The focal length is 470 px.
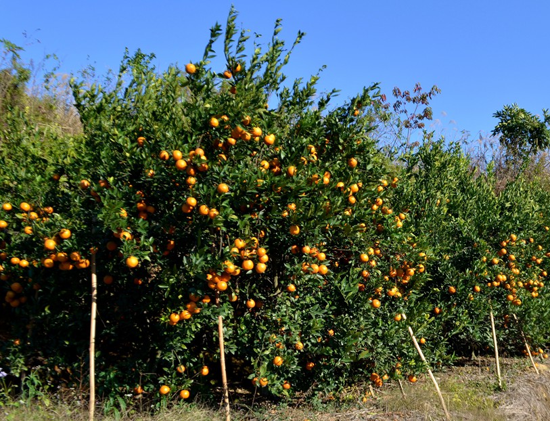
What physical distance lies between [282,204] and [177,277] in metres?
0.91

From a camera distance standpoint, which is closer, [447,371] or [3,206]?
[3,206]

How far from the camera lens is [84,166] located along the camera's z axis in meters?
3.63

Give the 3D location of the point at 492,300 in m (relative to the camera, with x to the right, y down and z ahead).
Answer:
(2.61, 1.08, 5.70)

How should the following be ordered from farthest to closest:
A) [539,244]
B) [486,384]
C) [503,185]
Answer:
1. [503,185]
2. [539,244]
3. [486,384]

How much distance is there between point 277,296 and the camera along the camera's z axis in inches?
155

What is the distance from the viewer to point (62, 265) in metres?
3.44

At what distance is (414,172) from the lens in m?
5.96

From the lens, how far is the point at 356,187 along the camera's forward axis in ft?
12.3

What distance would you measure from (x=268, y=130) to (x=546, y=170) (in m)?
12.7

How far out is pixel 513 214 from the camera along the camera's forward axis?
587cm

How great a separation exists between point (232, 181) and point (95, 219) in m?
1.02

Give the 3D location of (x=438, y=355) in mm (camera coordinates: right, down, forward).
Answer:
(1810, 1597, 5246)

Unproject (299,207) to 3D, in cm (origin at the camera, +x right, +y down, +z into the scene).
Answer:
(17, -2, 338)

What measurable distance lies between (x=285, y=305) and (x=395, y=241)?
121 cm

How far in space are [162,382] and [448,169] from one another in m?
4.26

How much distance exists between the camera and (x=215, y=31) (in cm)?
332

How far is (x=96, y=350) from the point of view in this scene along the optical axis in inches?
150

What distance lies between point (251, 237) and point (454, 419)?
8.42 feet

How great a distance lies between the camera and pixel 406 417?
13.9ft

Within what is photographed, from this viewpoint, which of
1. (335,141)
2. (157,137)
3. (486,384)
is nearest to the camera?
(157,137)

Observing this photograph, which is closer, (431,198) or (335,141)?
(335,141)

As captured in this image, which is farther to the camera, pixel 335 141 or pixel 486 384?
pixel 486 384
